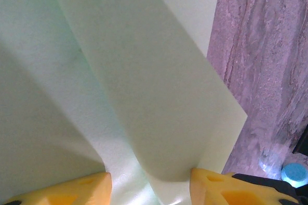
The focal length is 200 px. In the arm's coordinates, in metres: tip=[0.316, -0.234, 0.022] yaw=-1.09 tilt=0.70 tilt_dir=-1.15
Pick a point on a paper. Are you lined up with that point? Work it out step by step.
Paper: at (131, 83)
Going straight down, the gripper lands at: (133, 166)
Error right in the picture ≈ -0.001 m
Error up in the picture ≈ 0.046 m
Picture right, in the arm's axes = (cos(yaw), sin(yaw)) = (cos(-1.09), sin(-1.09)) = (0.462, -0.887)
Picture up, in the arm's axes = (-sin(yaw), cos(yaw)) = (0.887, 0.462)
Move = error right × picture right + error up × picture up = -0.001 × (0.462, -0.887) + 0.046 × (0.887, 0.462) = (0.040, 0.022) m
Target = tip + move = (0.316, -0.234) + (0.040, 0.022) = (0.356, -0.212) m
Distance to move = √(0.040² + 0.022²) = 0.046 m
Lined up (within 0.02 m)? 0.046 ≥ 0.02, so no
